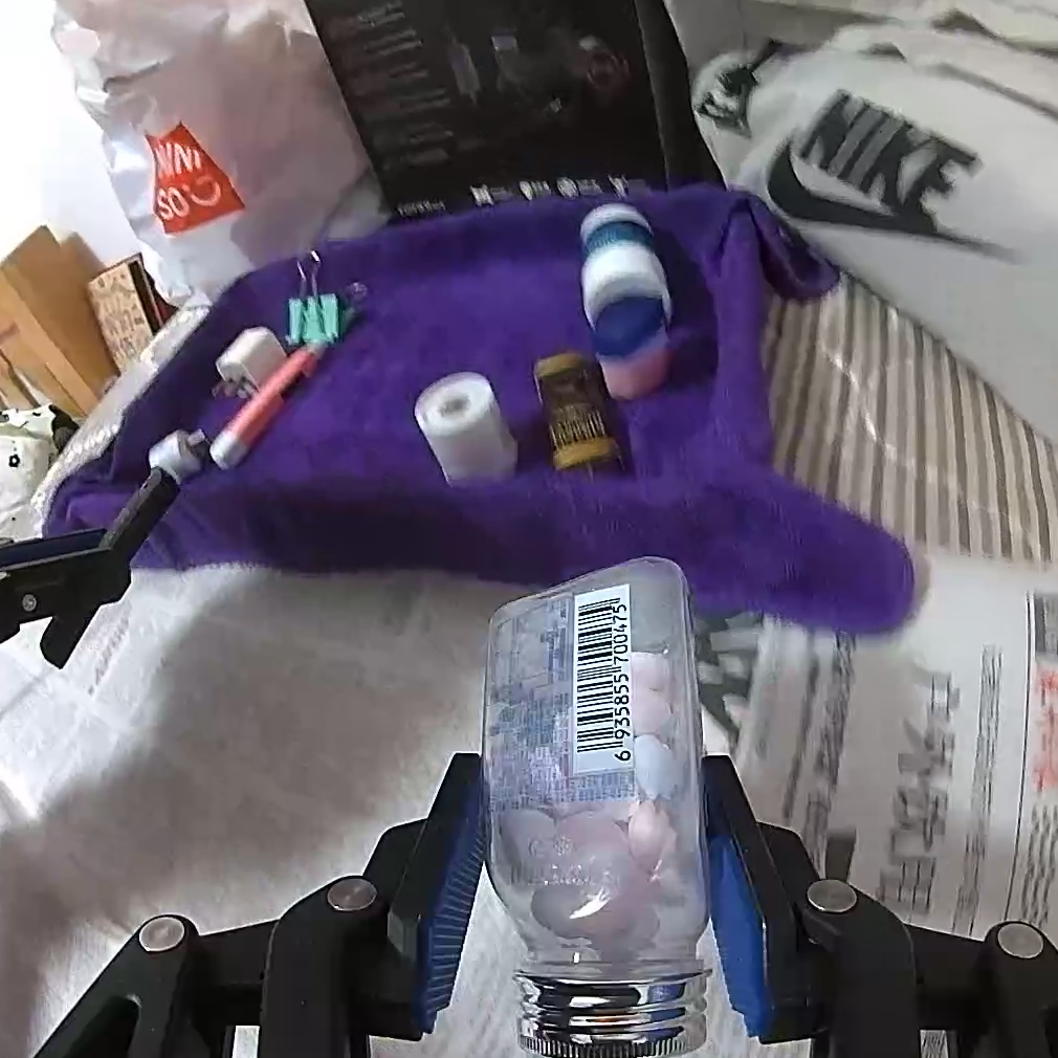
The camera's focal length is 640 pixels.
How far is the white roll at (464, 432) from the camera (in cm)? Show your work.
Physical size ≈ 2.7 cm
Edge pixels: (431, 447), (502, 416)
Size in the image = sqrt((502 - 431)^2 + (447 - 416)^2) = 77 px
Distance = focal length * physical size / size in the image = 640 * 2.7 / 77 = 22.4 cm
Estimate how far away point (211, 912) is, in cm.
16.3
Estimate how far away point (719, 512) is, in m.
0.17
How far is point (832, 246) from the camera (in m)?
0.24
